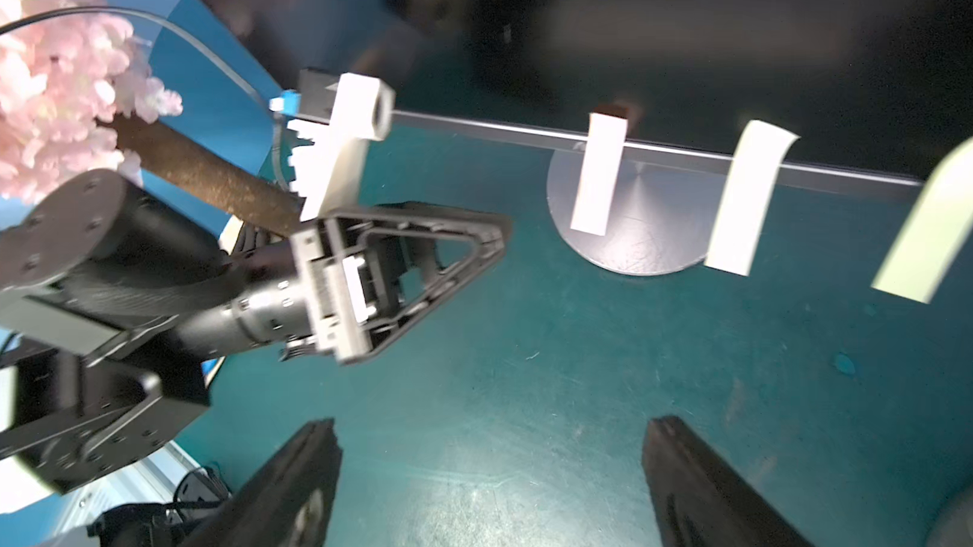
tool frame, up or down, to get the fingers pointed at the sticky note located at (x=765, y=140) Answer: Shift up.
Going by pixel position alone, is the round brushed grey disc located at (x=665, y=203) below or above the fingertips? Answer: The round brushed grey disc located at (x=665, y=203) appears above the fingertips in the camera image.
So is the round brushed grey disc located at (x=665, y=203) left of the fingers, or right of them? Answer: Right, that's it.
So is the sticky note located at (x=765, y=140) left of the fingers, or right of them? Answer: Right, that's it.
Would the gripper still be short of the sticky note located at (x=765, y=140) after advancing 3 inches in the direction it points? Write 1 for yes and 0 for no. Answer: 1
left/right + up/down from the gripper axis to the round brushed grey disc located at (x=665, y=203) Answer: Shift 185 millimeters right and 83 millimeters down.
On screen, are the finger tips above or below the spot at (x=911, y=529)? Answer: In the photo, the finger tips are above the spot at (x=911, y=529).
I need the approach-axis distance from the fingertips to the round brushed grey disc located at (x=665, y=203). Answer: Around 315 millimeters forward.
